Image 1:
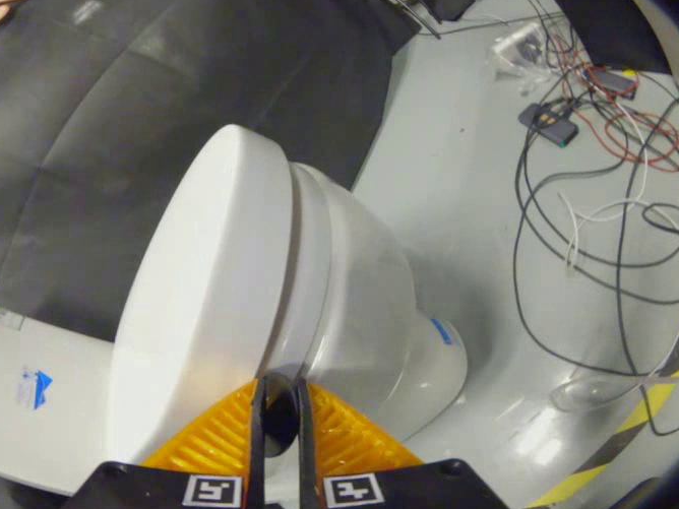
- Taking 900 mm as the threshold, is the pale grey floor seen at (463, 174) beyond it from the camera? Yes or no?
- No
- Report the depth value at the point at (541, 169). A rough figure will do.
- 485 mm
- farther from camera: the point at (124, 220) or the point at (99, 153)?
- The point at (124, 220)
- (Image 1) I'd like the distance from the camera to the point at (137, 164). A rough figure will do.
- 556 mm
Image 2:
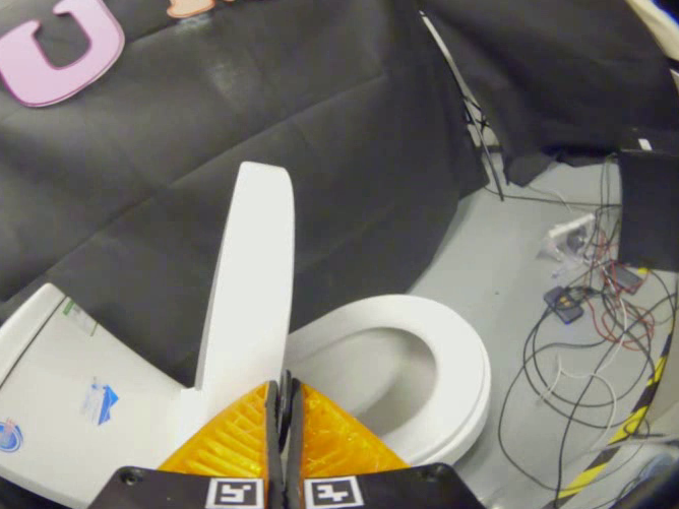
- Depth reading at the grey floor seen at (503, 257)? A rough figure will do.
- 999 mm
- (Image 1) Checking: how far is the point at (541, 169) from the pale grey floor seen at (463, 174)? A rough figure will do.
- 164 mm
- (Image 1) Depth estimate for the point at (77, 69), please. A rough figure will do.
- 397 mm
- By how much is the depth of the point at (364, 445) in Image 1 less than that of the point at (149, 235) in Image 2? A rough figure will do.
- 514 mm
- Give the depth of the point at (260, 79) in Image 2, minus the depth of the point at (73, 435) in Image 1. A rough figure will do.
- 366 mm
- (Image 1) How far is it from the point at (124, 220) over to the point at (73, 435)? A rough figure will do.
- 493 mm
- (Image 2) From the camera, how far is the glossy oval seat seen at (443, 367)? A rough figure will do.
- 348 mm
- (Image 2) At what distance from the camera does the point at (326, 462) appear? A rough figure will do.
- 79 mm
